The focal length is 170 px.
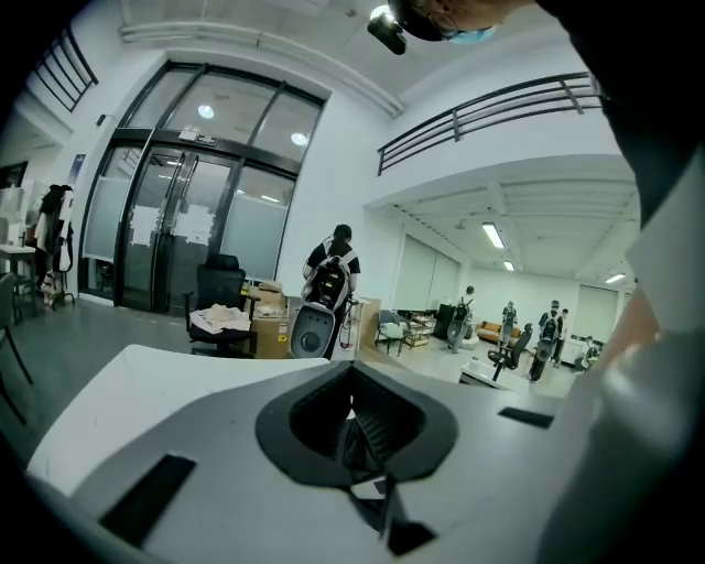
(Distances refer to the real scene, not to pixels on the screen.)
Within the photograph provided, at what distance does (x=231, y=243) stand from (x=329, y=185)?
1781mm

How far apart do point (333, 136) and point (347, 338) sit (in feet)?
10.81

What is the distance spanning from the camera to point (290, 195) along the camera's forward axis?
96.97 inches

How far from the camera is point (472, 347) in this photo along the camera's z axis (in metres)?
3.90

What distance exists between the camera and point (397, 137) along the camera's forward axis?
261.6 cm

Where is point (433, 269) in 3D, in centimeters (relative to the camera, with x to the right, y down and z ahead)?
(235.0, -35.3, 442.6)

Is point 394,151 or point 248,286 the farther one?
point 394,151

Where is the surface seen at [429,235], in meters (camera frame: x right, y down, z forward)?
(1.999, -1.189, 3.930)

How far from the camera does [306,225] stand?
94.95 inches

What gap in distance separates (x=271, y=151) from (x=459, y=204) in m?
3.24

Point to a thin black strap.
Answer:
[379,506]

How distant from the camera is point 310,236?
2.46 m

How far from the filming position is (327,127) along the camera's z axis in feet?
7.48

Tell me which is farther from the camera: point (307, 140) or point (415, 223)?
point (415, 223)

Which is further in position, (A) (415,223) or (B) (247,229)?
(A) (415,223)

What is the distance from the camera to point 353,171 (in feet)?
8.64

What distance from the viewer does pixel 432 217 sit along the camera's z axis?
3.19 meters

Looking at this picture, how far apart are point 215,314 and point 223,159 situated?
7.639 feet
